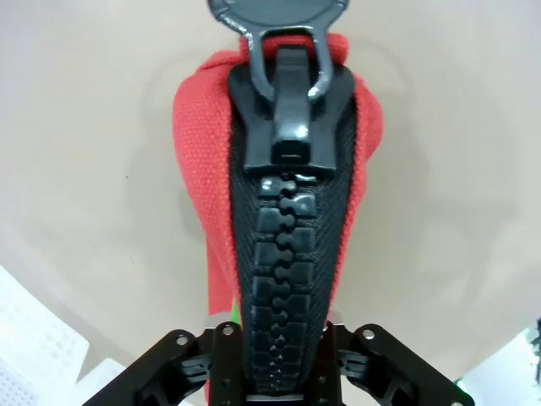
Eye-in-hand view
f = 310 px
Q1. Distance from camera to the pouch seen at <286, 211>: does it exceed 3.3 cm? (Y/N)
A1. Y

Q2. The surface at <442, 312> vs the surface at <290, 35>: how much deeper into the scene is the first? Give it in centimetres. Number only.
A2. 14.9

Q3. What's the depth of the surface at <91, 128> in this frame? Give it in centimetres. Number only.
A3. 15.2

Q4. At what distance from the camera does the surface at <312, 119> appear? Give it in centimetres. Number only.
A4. 6.5

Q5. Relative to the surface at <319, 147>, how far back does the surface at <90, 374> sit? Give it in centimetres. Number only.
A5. 15.5

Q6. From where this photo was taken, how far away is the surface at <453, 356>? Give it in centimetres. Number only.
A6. 24.3

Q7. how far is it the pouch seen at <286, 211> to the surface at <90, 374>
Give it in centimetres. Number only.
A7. 27.4

